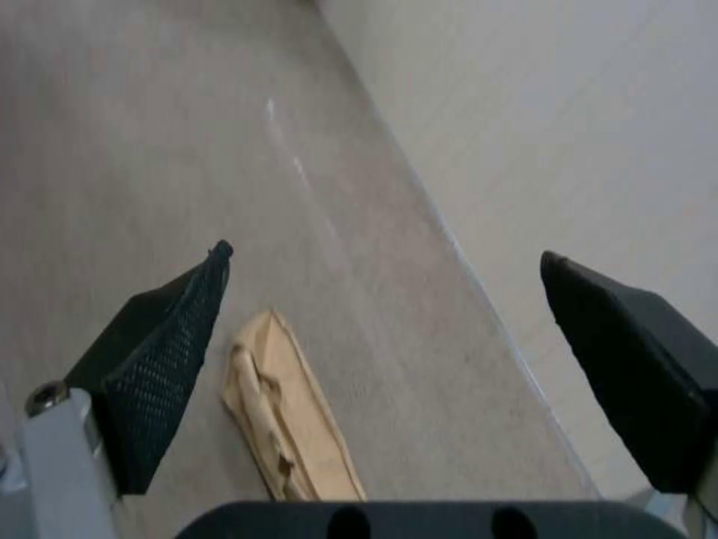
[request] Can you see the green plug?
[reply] nope
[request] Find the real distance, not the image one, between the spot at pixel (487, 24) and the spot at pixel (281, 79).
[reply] Roughly 447 mm in a straight line.
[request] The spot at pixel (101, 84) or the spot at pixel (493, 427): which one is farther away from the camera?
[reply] That would be the spot at pixel (493, 427).
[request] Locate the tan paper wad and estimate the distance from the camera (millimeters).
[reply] (288, 419), 269 mm
